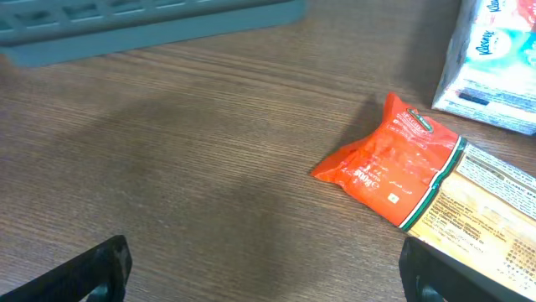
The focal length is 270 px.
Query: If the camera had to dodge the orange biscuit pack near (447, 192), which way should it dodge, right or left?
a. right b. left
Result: b
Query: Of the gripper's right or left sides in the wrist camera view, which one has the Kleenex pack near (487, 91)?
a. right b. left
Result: a
